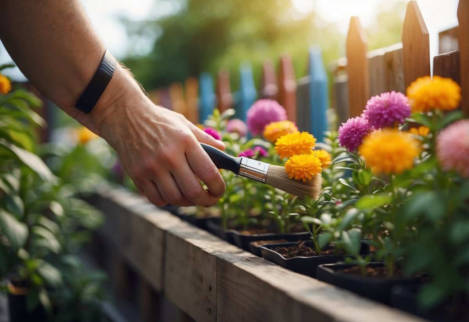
How far away does the black wristband sit from the point where this was shot? Measure in cm. Format: JSON -> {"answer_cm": 72.9}
How far away does the paintbrush sit from the point where this was shot? Measure in cm. Format: JSON -> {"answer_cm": 71.2}
How far away does point x=308, y=173 sit from the point where this was shot? Measure in cm. Format: JSON -> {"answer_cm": 65.5}
